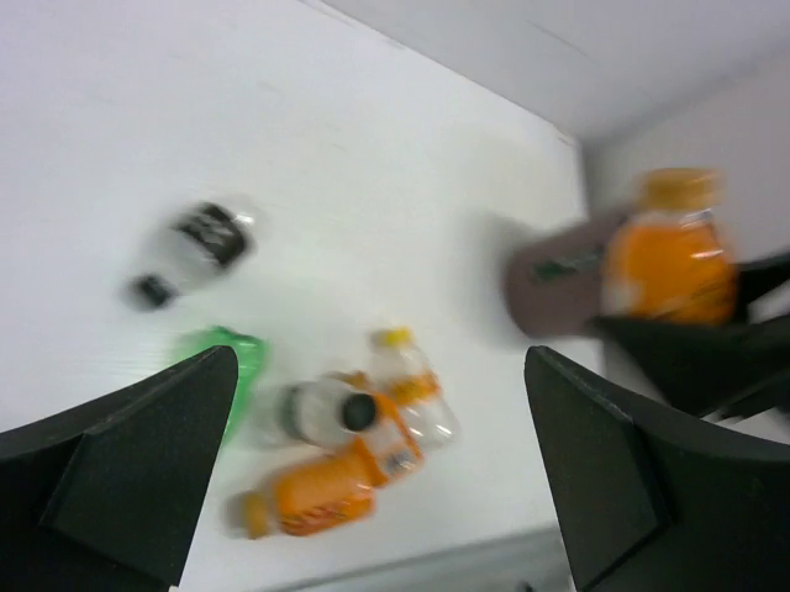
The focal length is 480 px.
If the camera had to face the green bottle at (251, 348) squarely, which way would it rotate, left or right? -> left
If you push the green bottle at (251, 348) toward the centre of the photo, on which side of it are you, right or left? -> left
